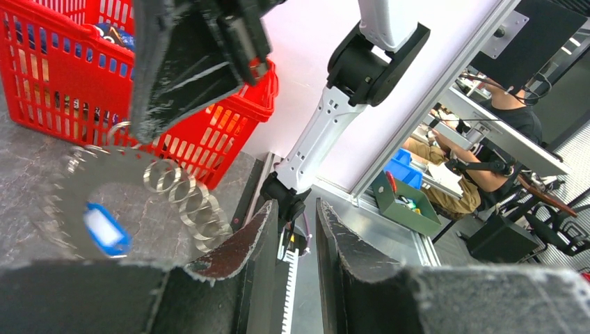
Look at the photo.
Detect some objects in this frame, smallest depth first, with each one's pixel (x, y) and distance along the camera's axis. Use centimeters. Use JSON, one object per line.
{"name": "red plastic basket", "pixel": [60, 79], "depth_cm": 47.9}
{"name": "blue and white object", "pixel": [108, 32], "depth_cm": 62.9}
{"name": "black monitor", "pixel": [540, 28], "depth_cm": 75.5}
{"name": "green box", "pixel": [427, 223], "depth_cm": 90.0}
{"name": "blue plastic bin", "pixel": [399, 166], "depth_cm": 104.1}
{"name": "black box", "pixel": [500, 240], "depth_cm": 263.5}
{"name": "black office chair", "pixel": [561, 230], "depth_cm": 311.9}

